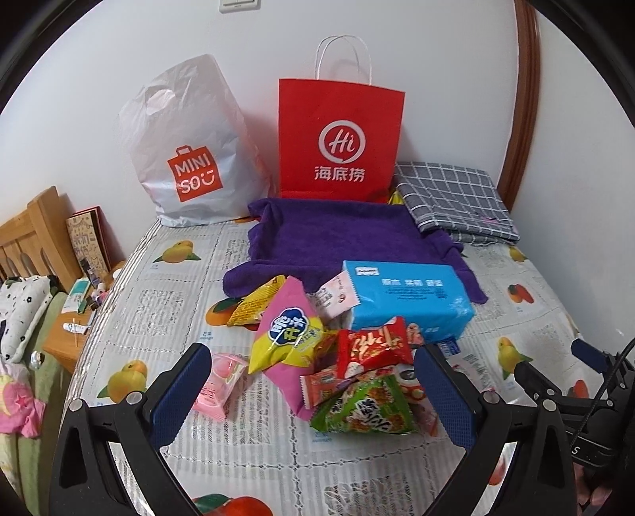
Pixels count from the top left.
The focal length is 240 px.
Depth of the green packet located at 365,409 from the viewer (centimetres)?
Answer:
16.5 cm
what depth is the white Miniso plastic bag located at 191,151 at
In centimetres, please.
Answer:
33.0 cm
How much farther away does the yellow packet located at 254,302 sit than the small pink packet located at 220,383 (centimetres)?
Answer:
5.2 cm
How much more remote from the camera is the folded grey checked cloth located at 453,199 than the point at 412,285 (centimetres)?
Answer:
22.0 cm
